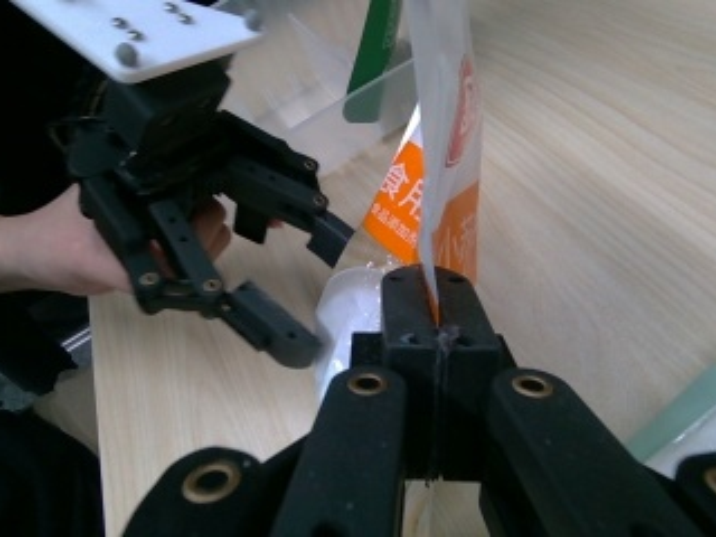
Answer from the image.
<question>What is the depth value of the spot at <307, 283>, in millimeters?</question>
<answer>roughly 303 mm</answer>
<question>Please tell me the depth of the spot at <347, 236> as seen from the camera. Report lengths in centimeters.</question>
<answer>roughly 21.9 cm</answer>
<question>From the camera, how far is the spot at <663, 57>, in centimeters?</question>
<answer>roughly 31.1 cm</answer>
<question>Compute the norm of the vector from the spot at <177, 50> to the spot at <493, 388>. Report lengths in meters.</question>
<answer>roughly 0.169 m</answer>
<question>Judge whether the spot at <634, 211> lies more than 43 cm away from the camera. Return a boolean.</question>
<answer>false</answer>
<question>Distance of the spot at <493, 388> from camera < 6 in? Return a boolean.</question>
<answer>true</answer>
